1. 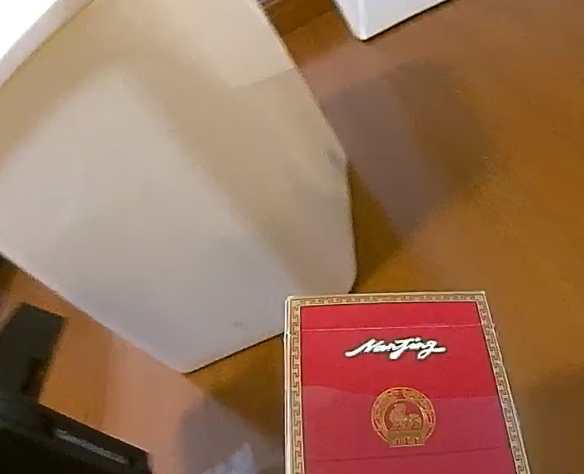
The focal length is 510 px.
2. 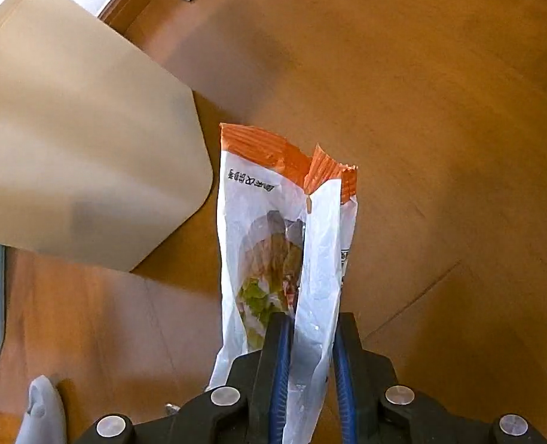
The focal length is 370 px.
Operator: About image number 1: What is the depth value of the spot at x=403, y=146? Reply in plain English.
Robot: Seen from the camera, the spot at x=403, y=146 lies at a depth of 43.3 centimetres.
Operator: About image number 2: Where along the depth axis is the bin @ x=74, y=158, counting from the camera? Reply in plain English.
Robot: The distance between the camera and the bin @ x=74, y=158 comes out to 22.2 centimetres.
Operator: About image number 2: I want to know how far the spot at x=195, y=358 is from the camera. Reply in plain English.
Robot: The distance between the camera and the spot at x=195, y=358 comes out to 29.0 centimetres.
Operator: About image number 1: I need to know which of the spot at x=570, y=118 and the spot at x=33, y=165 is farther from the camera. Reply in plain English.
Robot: Of the spot at x=570, y=118 and the spot at x=33, y=165, the one with the larger depth is the spot at x=570, y=118.
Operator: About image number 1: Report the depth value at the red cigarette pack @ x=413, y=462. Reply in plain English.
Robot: The camera sees the red cigarette pack @ x=413, y=462 at a depth of 10.1 centimetres.
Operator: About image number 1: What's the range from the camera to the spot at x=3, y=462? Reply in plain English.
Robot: Relative to the camera, the spot at x=3, y=462 sits at a depth of 17.8 centimetres.
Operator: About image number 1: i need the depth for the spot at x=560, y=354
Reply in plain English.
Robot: From the lens, the spot at x=560, y=354 is about 22.7 centimetres away.
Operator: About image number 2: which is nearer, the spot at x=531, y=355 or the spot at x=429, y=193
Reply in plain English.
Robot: Of the spot at x=531, y=355 and the spot at x=429, y=193, the shallower in depth is the spot at x=531, y=355.
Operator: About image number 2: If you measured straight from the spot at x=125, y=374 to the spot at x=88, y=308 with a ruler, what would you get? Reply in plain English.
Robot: Straight-line distance, the spot at x=125, y=374 to the spot at x=88, y=308: 13.3 centimetres.
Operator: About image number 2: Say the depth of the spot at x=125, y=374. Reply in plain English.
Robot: Along the camera's viewing axis, the spot at x=125, y=374 is 34.6 centimetres out.
